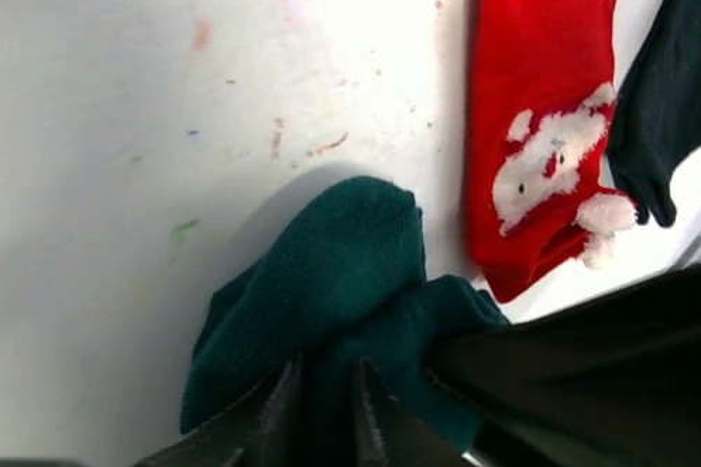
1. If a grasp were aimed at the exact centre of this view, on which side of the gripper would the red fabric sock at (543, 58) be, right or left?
right
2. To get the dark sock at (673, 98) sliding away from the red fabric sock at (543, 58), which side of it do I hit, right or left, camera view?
left
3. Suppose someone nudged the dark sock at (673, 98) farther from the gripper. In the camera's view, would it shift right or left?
right
